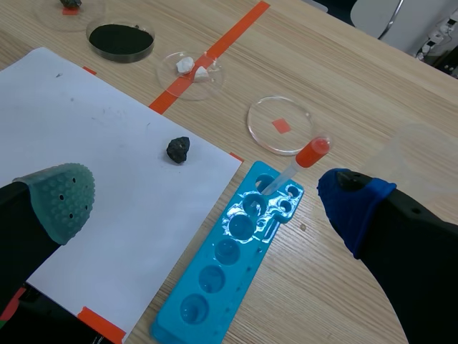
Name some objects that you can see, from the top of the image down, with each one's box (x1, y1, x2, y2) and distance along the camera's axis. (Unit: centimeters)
- clear glass petri dish: [34, 0, 105, 32], 37.1 cm
- clear glass petri dish: [86, 16, 155, 63], 39.3 cm
- black powder: [89, 24, 154, 54], 36.8 cm
- white paper sheet: [0, 48, 240, 340], 28.8 cm
- clear glass petri dish: [156, 51, 225, 100], 36.1 cm
- white stone: [176, 57, 194, 74], 35.8 cm
- white stone: [193, 66, 209, 82], 36.0 cm
- clear glass petri dish: [247, 95, 318, 156], 35.4 cm
- clear plastic container: [360, 124, 458, 204], 37.6 cm
- test tube: [262, 134, 332, 195], 15.9 cm
- black rock: [167, 137, 190, 163], 29.2 cm
- blue test tube rack: [150, 161, 303, 344], 23.1 cm

